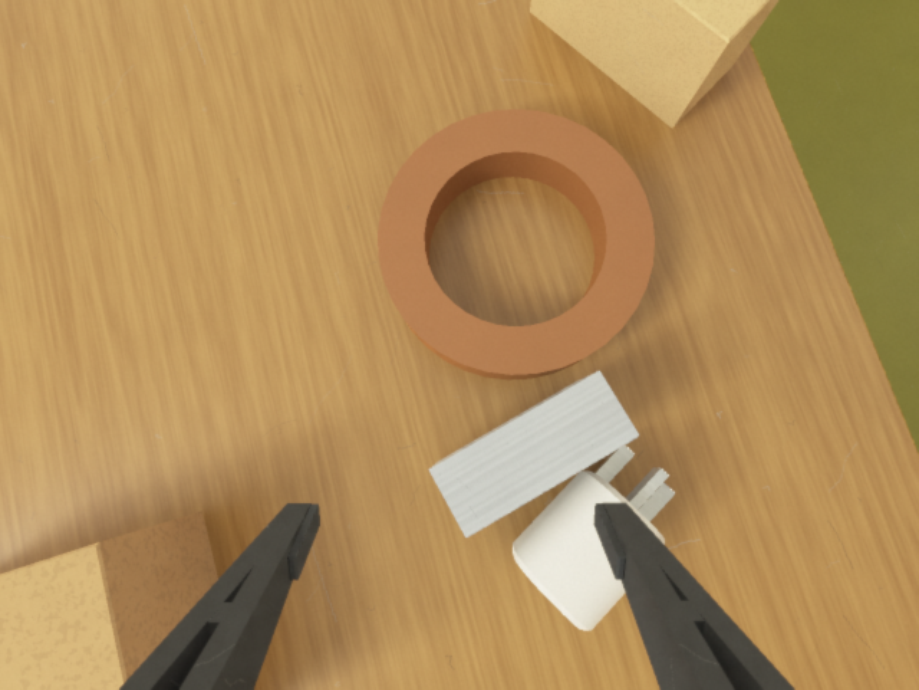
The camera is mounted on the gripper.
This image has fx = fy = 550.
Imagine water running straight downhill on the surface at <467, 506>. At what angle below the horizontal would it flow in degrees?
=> Approx. 0°
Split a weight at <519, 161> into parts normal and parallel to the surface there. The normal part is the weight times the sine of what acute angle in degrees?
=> Approx. 0°
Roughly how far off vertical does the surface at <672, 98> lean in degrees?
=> Approx. 0°
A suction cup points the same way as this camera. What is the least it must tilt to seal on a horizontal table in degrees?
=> Approx. 9°
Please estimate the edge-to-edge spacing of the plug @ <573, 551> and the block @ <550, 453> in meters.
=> Approx. 0.005 m
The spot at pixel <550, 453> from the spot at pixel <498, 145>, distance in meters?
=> Approx. 0.131 m
